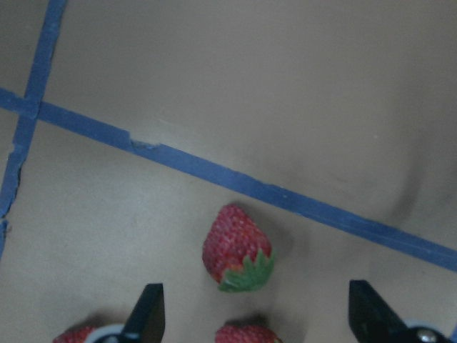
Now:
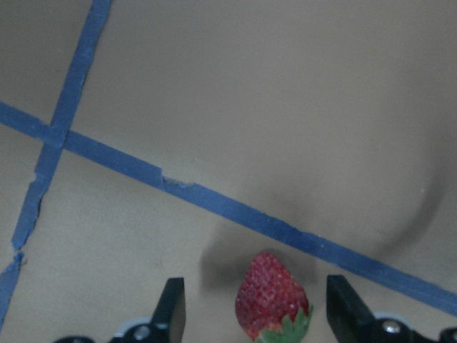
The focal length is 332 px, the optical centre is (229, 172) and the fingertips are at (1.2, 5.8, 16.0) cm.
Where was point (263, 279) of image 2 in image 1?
[226, 226]
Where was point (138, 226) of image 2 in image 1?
[111, 188]
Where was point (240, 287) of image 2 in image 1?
[206, 236]
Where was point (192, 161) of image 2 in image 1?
[158, 123]
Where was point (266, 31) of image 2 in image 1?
out of view
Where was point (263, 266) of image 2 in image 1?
[227, 216]
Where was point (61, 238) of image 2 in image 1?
[41, 204]
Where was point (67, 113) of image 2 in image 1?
[39, 85]
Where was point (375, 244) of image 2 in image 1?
[335, 192]
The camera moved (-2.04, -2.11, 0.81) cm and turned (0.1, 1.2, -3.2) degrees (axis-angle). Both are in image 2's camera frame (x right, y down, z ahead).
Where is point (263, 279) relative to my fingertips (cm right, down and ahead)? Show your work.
Same point in image 1: (226, 226)
Lens distortion: small
Without the rotation = (226, 226) rotated by (-0.1, -1.2, 3.2) degrees = (216, 226)
Disparity in y = 226 - 279 = -53 px
Pixels from centre = 226 - 172 = 54 px
Depth = (focal length * move down - pixels from centre * move ahead) / disparity = (332 * (-2.11) - 54 * 0.81) / (-53) = (-700.52 - 43.74) / (-53) = -744.26 / (-53) = 14.0 cm
Right of the camera = (x - centre x) * depth / focal length = (263 - 229) * 14.0 / 332 = 1.4 cm
Down from the camera = (y - centre y) * depth / focal length = (279 - 172) * 14.0 / 332 = 4.5 cm
From the fingertips = (right, down, depth) - fingertips = (1.4, 4.5, 14.0) - (1.2, 5.8, 16.0) = (0.2, -1.3, -2.0) cm
Is that point where the fingertips would close? maybe
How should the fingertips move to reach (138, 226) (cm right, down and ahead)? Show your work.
Same point in image 1: (111, 188)
Lens distortion: small
Without the rotation = (111, 188) rotated by (-0.1, -1.2, 3.2) degrees = (102, 182)
Disparity in y = 182 - 226 = -44 px
Pixels from centre = 182 - 172 = 10 px
Depth = (focal length * move down - pixels from centre * move ahead) / disparity = (332 * (-2.11) - 10 * 0.81) / (-44) = (-700.52 - 8.1) / (-44) = -708.62 / (-44) = 16.1 cm
Right of the camera = (x - centre x) * depth / focal length = (138 - 229) * 16.1 / 332 = -4.4 cm
Down from the camera = (y - centre y) * depth / focal length = (226 - 172) * 16.1 / 332 = 2.6 cm
From the fingertips = (right, down, depth) - fingertips = (-4.4, 2.6, 16.1) - (1.2, 5.8, 16.0) = (-5.6, -3.2, 0.1) cm
Is that point where the fingertips would close? no
